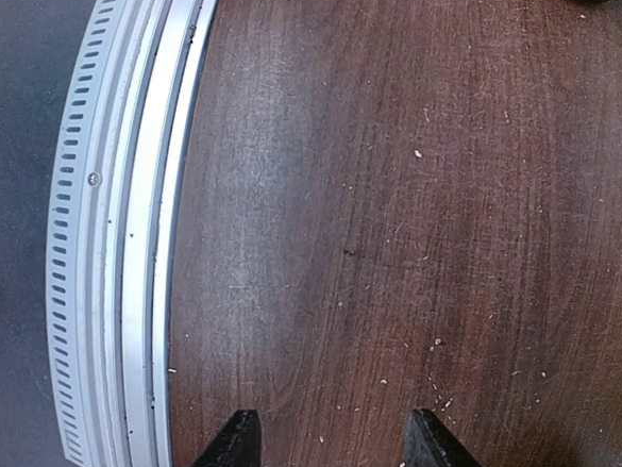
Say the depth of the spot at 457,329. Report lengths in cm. Around 21.6cm.
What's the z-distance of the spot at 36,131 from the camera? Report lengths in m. Around 0.250m.
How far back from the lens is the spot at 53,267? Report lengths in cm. Around 25.1cm.
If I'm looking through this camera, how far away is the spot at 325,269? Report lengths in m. Around 0.225m.
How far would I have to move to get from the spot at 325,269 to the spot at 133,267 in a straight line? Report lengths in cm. Around 14.0cm.
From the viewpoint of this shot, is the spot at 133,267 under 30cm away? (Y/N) Y.
